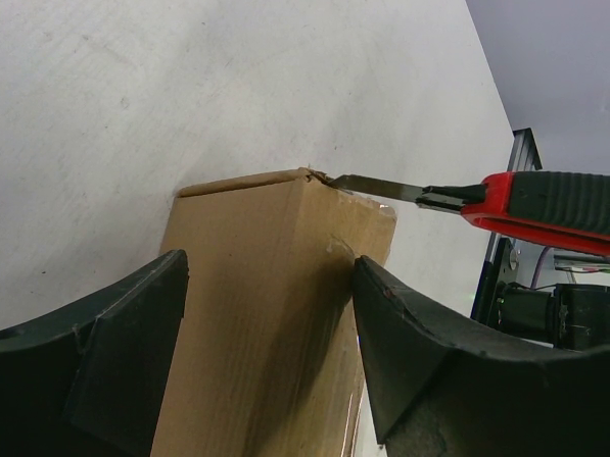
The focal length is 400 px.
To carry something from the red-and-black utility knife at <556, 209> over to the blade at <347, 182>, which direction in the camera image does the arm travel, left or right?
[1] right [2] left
[2]
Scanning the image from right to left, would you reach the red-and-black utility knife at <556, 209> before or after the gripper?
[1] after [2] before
[2]
